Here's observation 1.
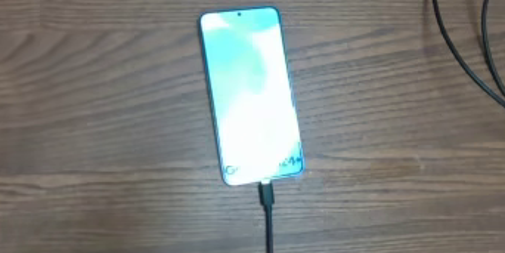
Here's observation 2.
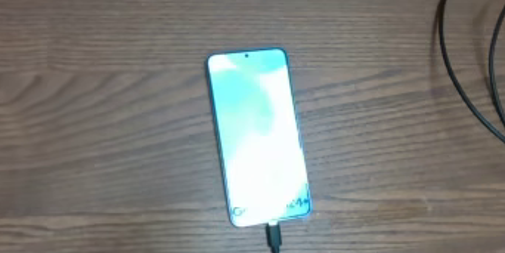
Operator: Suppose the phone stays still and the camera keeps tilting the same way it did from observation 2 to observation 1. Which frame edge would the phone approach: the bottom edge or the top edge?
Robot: the top edge
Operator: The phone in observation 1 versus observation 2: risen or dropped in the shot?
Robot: risen
